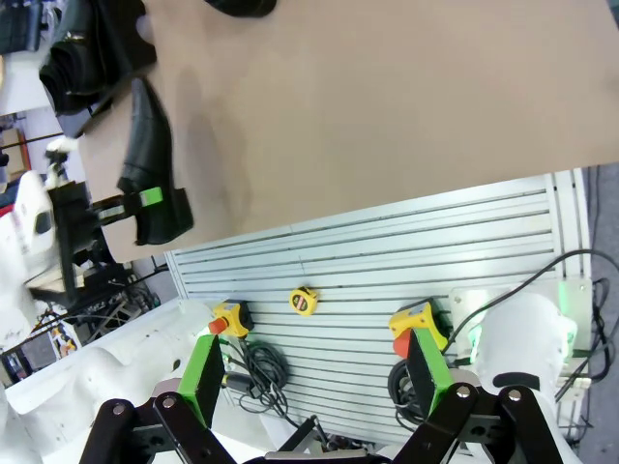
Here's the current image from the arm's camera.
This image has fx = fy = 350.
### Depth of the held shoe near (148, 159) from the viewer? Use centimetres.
roughly 48.4 centimetres

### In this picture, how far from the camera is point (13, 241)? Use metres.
roughly 0.302 metres

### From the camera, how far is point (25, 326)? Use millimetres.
roughly 335 millimetres

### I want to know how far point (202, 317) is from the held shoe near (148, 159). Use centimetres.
roughly 55.1 centimetres

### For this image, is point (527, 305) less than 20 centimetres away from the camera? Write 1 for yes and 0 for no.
0

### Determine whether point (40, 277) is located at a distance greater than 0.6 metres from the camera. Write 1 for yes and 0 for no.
0

